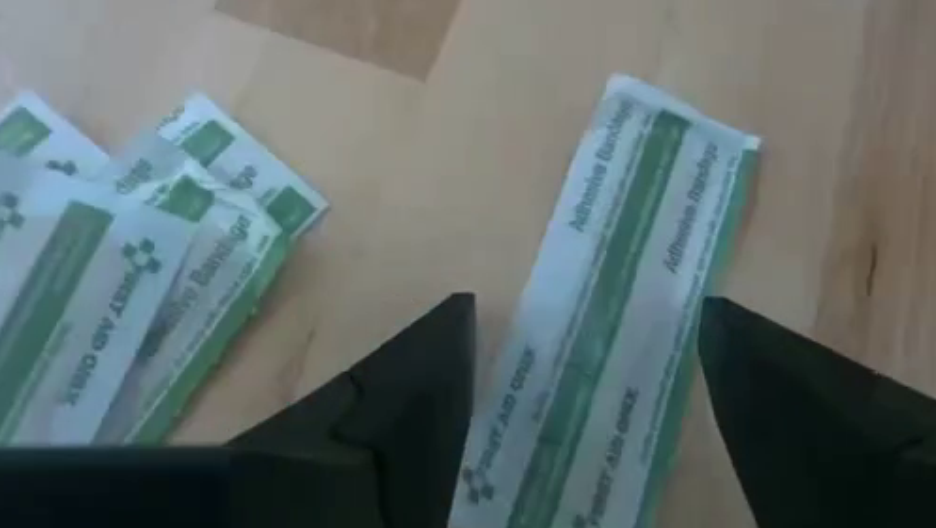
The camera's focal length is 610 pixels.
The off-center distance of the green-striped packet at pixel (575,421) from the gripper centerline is 4 mm left.
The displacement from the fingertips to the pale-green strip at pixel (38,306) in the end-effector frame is 78 mm left, 15 mm up and 23 mm back.
